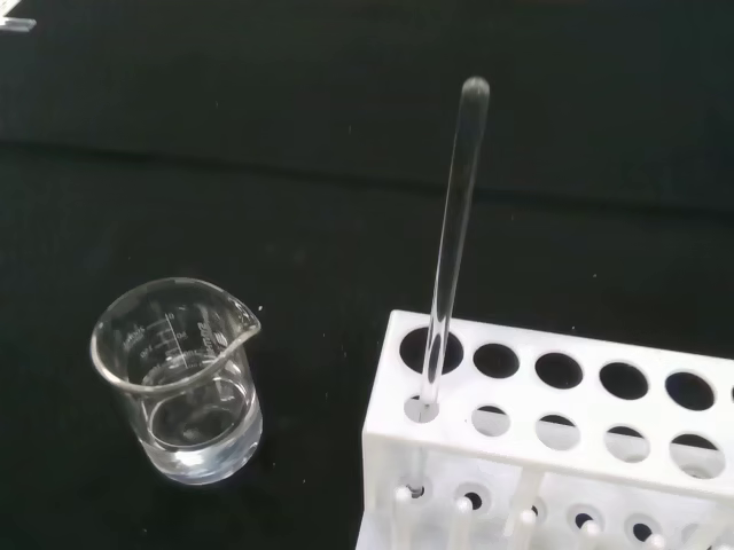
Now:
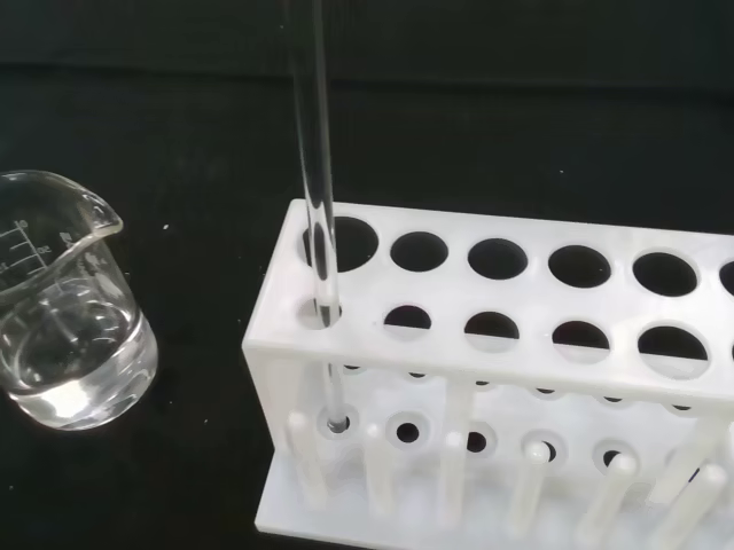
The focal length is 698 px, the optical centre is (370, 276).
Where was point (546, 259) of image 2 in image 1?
[597, 373]
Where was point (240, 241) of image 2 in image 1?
[324, 324]
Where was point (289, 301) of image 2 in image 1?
[396, 398]
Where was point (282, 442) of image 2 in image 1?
[372, 503]
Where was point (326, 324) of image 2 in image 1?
[426, 419]
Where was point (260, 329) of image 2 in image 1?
[374, 420]
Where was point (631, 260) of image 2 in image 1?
[664, 378]
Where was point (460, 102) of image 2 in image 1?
[507, 206]
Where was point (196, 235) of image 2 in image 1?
[287, 317]
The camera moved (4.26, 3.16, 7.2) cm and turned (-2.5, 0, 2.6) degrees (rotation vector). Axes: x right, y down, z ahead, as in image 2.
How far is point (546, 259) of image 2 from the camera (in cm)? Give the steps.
Match in image 1: (597, 373)
Lens distortion: small
Without the rotation = (597, 373) rotated by (2.5, 0, -2.6) degrees = (599, 332)
Disparity in y = 332 - 259 = 73 px
Pixels from centre = 332 - 276 = 56 px
Depth = (focal length * move down - pixels from centre * move ahead) / disparity = (698 * 3.16 - 56 * 7.2) / 73 = (2205.68 - 403.2) / 73 = 1802.48 / 73 = 24.7 cm
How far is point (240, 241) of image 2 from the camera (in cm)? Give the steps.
Match in image 1: (324, 324)
Lens distortion: small
Without the rotation = (324, 324) rotated by (2.5, 0, -2.6) degrees = (326, 296)
Disparity in x = 326 - 240 = 86 px
Pixels from centre = 326 - 370 = -44 px
Depth = (focal length * move right - pixels from centre * move ahead) / disparity = (698 * 4.26 - (-44) * 7.2) / 86 = (2973.48 - (-316.8)) / 86 = 3290.28 / 86 = 38.3 cm
